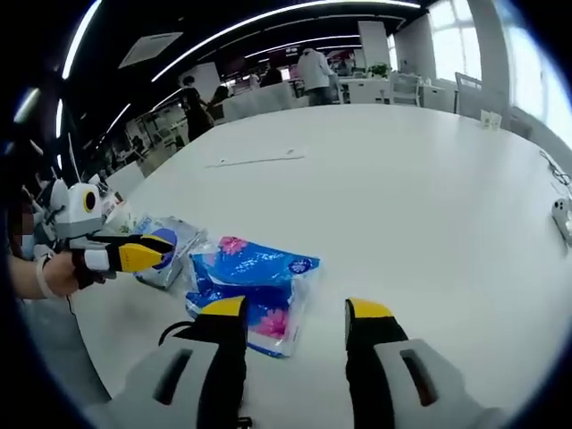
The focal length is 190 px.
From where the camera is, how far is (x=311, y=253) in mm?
205

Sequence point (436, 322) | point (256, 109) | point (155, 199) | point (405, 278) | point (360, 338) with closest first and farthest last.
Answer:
point (360, 338) < point (436, 322) < point (405, 278) < point (155, 199) < point (256, 109)

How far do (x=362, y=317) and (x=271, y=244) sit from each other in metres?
0.16

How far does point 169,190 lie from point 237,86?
349.9 centimetres

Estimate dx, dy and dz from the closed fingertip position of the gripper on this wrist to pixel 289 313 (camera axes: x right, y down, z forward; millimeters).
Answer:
(-16, 28, 22)

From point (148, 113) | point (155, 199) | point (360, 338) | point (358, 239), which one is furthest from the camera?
point (148, 113)

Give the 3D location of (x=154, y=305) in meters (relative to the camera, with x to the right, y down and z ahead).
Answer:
(-0.190, 0.119, 0.182)

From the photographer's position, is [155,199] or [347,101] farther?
[347,101]

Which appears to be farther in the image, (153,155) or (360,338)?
(153,155)

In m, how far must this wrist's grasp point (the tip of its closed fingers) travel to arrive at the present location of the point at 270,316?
0.05

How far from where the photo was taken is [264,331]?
0.14m

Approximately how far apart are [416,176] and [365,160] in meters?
0.10

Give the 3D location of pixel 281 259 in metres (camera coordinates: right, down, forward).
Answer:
(-0.013, 0.044, 0.193)

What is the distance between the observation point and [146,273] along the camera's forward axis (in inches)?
8.66

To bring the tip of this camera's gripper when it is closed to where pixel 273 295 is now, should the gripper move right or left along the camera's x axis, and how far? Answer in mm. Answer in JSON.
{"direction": "left", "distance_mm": 30}

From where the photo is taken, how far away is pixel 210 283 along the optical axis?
0.17 m

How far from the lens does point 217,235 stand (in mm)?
259

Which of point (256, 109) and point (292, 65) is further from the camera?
point (292, 65)

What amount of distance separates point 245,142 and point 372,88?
2.69 metres

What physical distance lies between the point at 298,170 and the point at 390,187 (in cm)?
16.9

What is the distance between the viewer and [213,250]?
20.4 centimetres

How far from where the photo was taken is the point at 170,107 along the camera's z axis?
3.49 meters

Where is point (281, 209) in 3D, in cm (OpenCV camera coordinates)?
(-1.9, -1.2, 27.2)

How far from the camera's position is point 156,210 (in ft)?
1.23

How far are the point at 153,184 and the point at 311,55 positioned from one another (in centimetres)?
245.4

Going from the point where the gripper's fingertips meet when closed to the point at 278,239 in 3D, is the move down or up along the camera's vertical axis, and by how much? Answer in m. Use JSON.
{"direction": "up", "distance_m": 0.029}

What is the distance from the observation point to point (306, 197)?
28.1 centimetres
